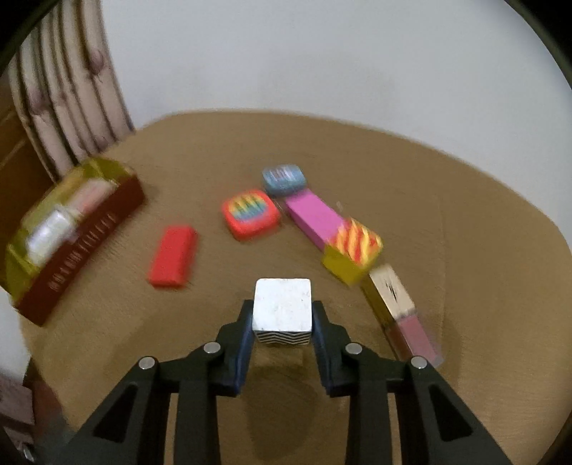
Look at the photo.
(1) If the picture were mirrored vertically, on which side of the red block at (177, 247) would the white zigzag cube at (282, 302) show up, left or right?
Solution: right
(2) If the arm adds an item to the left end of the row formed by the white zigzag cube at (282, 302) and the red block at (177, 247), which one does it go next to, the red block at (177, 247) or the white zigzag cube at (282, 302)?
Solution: the red block
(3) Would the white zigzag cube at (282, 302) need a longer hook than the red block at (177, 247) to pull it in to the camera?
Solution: no
